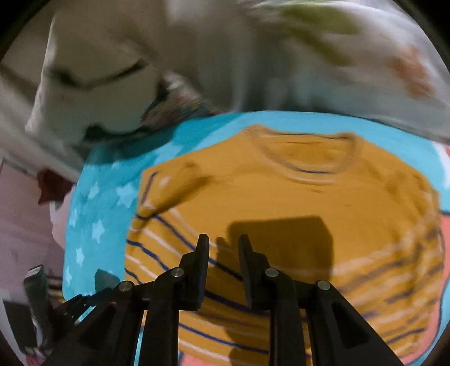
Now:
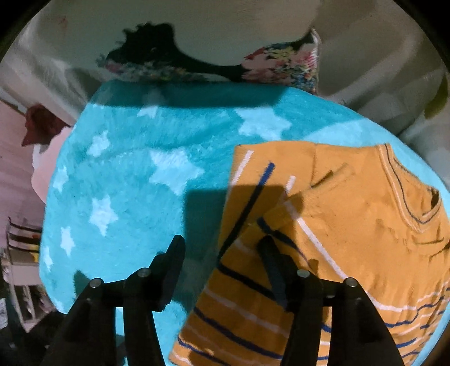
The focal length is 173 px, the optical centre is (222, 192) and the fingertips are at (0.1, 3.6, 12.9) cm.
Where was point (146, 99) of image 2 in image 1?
[114, 157]
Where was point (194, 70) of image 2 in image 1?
[127, 136]
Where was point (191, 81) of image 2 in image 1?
[131, 140]
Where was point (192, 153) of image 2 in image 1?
[134, 183]
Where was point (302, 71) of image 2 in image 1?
[181, 109]
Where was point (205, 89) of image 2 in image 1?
[139, 142]
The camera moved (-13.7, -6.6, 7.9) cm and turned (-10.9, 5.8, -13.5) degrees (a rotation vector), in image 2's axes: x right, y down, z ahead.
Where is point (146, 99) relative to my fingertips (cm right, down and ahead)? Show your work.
In image 1: (114, 157)
Lens distortion: too large to triangulate
Depth by eye ≈ 20.1 cm
Right of the camera ≈ -10.7 cm
Down from the camera ≈ -13.1 cm
Offset = (right, down, depth) − fingertips = (-10.7, -13.1, 20.1) − (0.1, 3.6, 12.9) = (-10.8, -16.7, 7.2) cm
If I closed now, would that point be between the fingertips? no
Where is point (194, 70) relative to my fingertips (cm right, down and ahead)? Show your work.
In image 1: (127, 136)
Lens distortion: too large to triangulate
Depth by eye ≈ 14.2 cm
Right of the camera ≈ -2.9 cm
Down from the camera ≈ -12.4 cm
Offset = (right, down, depth) − fingertips = (-2.9, -12.4, 14.2) − (0.1, 3.6, 12.9) = (-3.0, -16.0, 1.3) cm
If I closed now, would that point be between the fingertips? no
